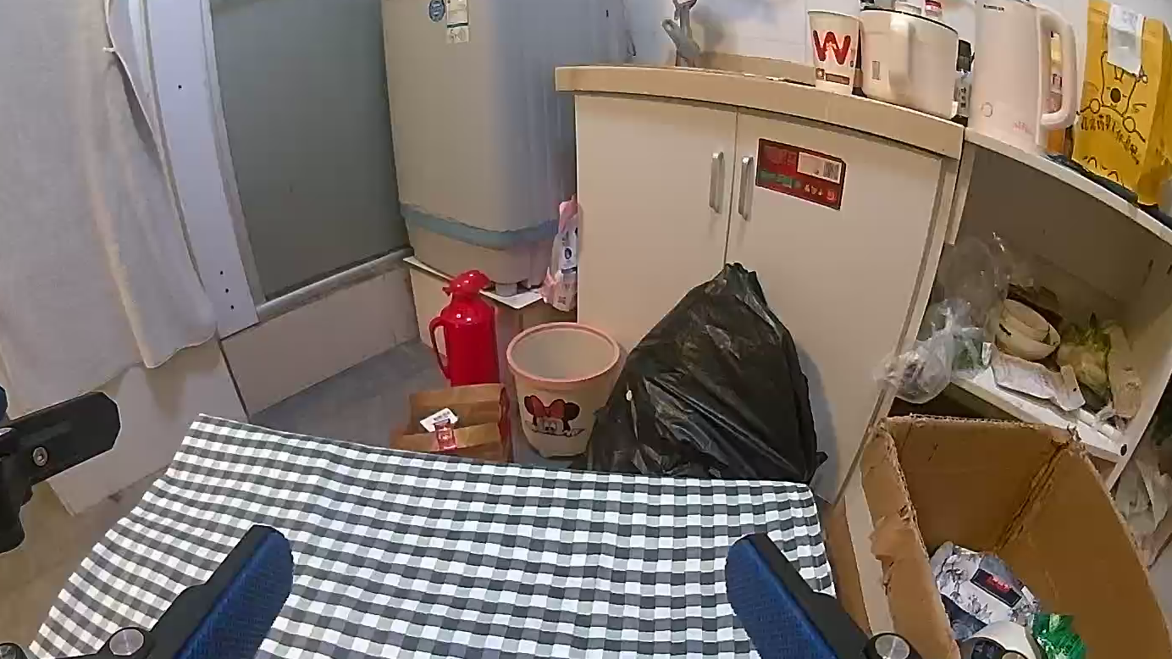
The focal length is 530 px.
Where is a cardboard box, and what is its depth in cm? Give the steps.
Pixel: (480, 434)
Edges: (406, 423), (510, 423)
Span in pixels = 510 − 406 = 104 px
True span ≈ 18.3 cm
Distance from the camera = focal length × true span ÷ span in pixels = 530 × 18.3 ÷ 104 = 93.3 cm
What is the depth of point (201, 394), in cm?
119.4
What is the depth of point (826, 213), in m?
0.651
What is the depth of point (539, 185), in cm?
106.7
